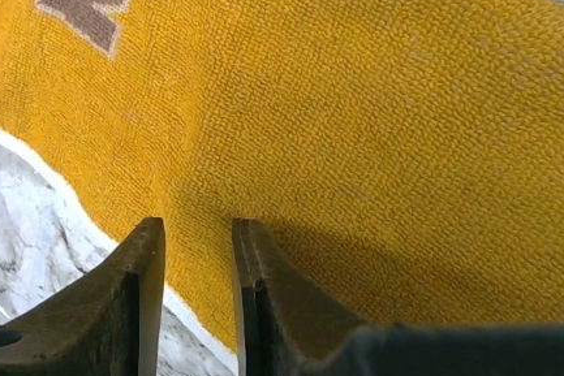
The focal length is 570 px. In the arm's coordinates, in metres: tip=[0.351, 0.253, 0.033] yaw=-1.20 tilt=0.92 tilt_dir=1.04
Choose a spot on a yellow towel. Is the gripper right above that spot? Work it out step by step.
Yellow towel: pixel (254, 60)
Spot straight below the gripper: (223, 218)
Gap right in the image ≈ 0.009 m
Gap up in the image ≈ 0.044 m
Image right, in the arm's axes = (cos(yaw), sin(yaw)) = (cos(-1.20), sin(-1.20)) = (0.362, -0.932)
Image up, in the arm's axes = (-sin(yaw), cos(yaw)) = (0.932, 0.362)
Move = gap right · image right + gap up · image up = 0.009 · (0.362, -0.932) + 0.044 · (0.932, 0.362) = (0.044, 0.008) m
Goal = tip + move = (0.351, 0.253) + (0.044, 0.008) = (0.395, 0.261) m
Length of the move = √(0.044² + 0.008²) = 0.045 m
Lined up (within 0.02 m)? 0.045 ≥ 0.02, so no
